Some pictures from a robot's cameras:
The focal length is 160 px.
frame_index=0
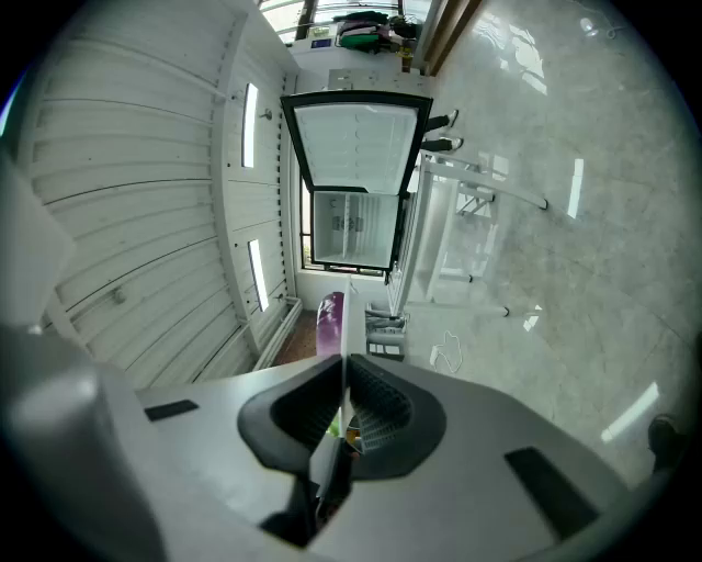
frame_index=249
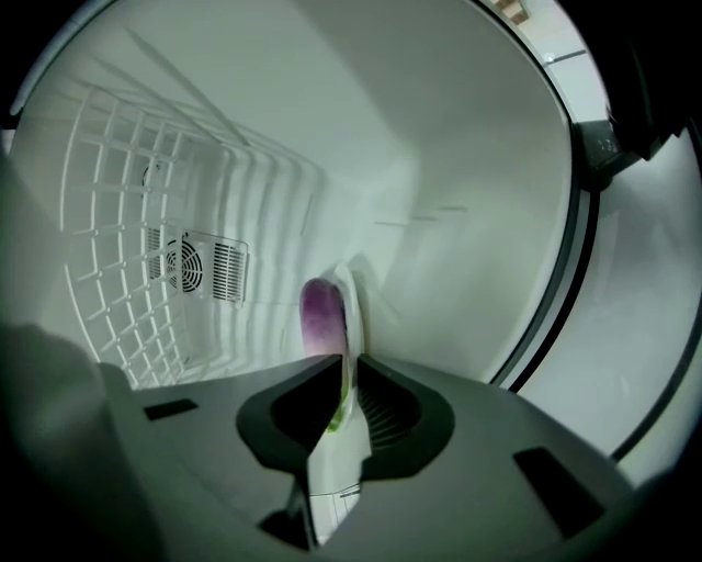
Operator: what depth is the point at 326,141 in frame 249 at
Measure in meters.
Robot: 0.12
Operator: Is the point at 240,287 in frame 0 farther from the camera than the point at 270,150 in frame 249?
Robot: yes
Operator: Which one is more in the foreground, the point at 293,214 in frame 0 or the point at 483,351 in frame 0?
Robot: point at 483,351 in frame 0
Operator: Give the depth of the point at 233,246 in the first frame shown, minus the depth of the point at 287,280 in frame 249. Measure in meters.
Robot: 1.79
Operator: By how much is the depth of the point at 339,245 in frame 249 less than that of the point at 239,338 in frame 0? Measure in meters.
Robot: 2.30
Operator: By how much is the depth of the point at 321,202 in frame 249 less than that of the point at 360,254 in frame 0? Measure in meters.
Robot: 0.85
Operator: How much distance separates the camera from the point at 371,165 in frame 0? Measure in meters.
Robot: 0.59
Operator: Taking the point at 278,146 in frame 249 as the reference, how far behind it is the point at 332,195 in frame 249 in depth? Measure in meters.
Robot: 0.06
